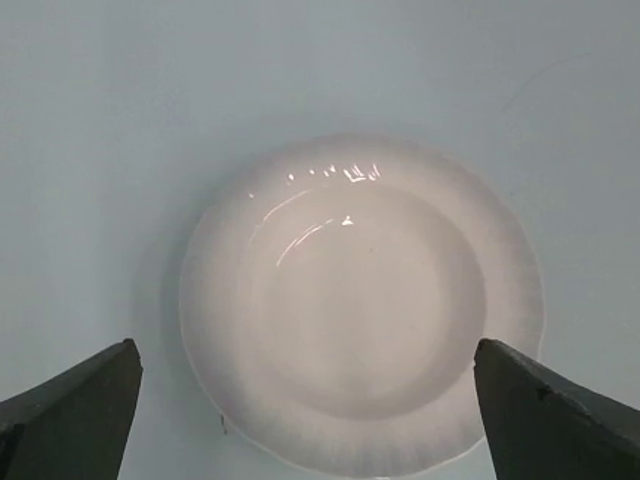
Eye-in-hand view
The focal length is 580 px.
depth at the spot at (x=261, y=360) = 34.3 centimetres.
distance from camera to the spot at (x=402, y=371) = 34.1 centimetres.
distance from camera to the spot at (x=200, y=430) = 32.7 centimetres.
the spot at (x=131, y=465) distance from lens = 31.9 centimetres.
